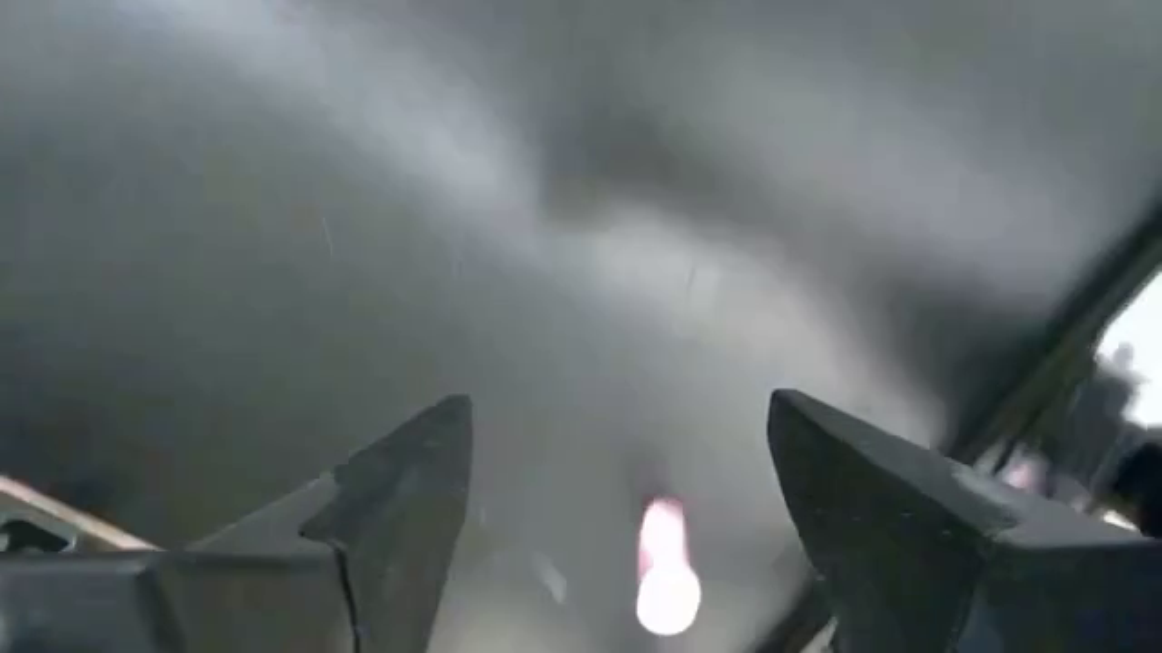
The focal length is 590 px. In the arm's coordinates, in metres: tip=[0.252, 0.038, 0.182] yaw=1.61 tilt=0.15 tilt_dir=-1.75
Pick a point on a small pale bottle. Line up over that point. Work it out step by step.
Small pale bottle: at (665, 566)
Spot straight below the gripper: (657, 235)
Error right in the picture: about 0.012 m
Error up in the picture: about -0.152 m
Picture right, in the arm's axes = (cos(yaw), sin(yaw)) = (cos(1.61), sin(1.61)) = (-0.039, 0.999)
Picture up, in the arm's axes = (-sin(yaw), cos(yaw)) = (-0.999, -0.039)
Move = error right * picture right + error up * picture up = 0.012 * (-0.039, 0.999) + (-0.152) * (-0.999, -0.039) = (0.151, 0.018) m
New position = tip + move = (0.252, 0.038) + (0.151, 0.018) = (0.403, 0.056) m
Length of the move = sqrt(0.151^2 + 0.018^2) = 0.152 m
Lined up to begin with (within 0.02 m)? 0.152 >= 0.02, so no
